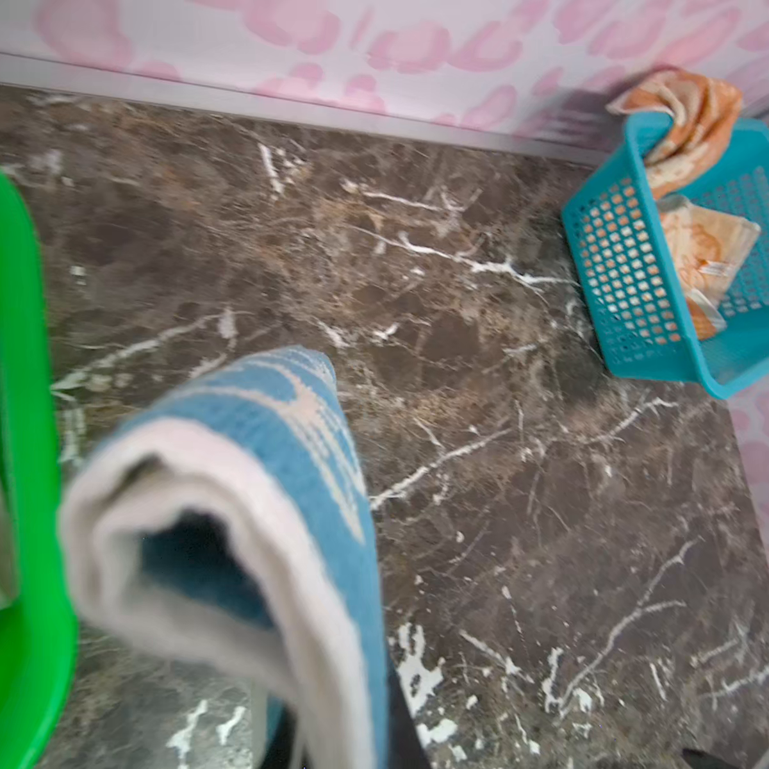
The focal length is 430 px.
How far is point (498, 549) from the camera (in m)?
0.386
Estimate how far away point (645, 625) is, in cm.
45.8
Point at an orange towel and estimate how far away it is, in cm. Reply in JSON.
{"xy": [698, 100], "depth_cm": 42.0}
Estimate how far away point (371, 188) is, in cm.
38.7
